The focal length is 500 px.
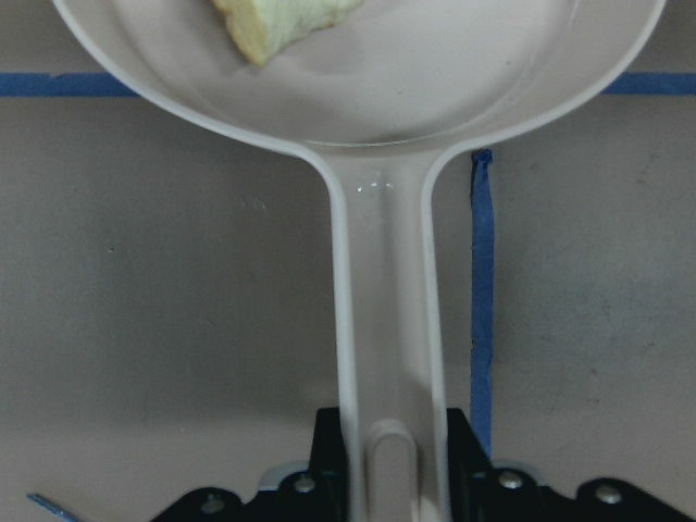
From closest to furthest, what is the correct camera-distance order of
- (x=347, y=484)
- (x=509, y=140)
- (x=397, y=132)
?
1. (x=347, y=484)
2. (x=397, y=132)
3. (x=509, y=140)

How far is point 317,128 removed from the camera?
0.661 ft

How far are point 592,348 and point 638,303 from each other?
1.19 inches

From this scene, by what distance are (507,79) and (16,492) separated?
0.28 m

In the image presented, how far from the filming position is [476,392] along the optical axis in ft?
0.77

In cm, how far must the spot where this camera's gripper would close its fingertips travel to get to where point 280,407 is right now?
8.3

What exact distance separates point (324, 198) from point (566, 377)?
140mm

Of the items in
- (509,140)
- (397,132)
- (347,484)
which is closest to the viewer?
(347,484)

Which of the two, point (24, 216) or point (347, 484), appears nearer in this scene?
point (347, 484)

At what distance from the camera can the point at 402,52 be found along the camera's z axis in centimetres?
21.1

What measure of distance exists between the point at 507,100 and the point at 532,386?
0.424 ft

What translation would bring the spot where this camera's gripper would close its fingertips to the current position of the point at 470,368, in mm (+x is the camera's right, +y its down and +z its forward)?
(43, -9, 73)

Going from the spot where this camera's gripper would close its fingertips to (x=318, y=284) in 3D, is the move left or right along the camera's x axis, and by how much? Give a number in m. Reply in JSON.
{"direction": "left", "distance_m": 0.027}

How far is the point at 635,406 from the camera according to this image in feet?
0.78

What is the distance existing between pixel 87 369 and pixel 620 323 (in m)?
0.24

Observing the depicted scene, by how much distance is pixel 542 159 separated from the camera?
22.8 centimetres

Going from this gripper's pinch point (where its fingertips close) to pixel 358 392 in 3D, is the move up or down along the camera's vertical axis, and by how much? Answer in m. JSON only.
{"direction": "up", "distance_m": 0.021}

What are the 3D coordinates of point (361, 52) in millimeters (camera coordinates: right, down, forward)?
(4, -87, 210)

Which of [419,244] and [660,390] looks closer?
[419,244]

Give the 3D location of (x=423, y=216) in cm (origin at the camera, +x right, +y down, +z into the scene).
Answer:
(2.1, -1.4, 14.9)

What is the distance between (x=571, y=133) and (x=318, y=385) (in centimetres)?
16.2

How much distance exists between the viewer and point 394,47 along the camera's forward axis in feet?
0.69

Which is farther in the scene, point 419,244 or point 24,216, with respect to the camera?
point 24,216

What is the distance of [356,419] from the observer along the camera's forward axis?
0.14 metres

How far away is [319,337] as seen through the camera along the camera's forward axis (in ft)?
0.75

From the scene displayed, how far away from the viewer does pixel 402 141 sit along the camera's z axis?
191 millimetres

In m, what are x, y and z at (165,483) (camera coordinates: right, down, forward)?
(-0.084, 0.100, 0.229)
